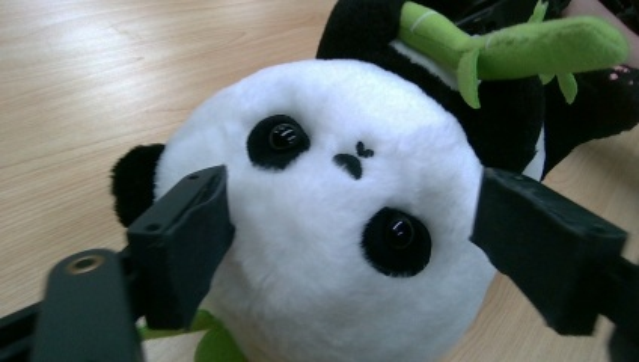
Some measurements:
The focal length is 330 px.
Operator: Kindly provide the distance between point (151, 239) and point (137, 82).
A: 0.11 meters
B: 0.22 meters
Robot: B
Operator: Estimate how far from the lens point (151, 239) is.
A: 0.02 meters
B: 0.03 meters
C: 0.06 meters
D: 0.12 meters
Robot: C
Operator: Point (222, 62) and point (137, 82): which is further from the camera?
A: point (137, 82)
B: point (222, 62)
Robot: B
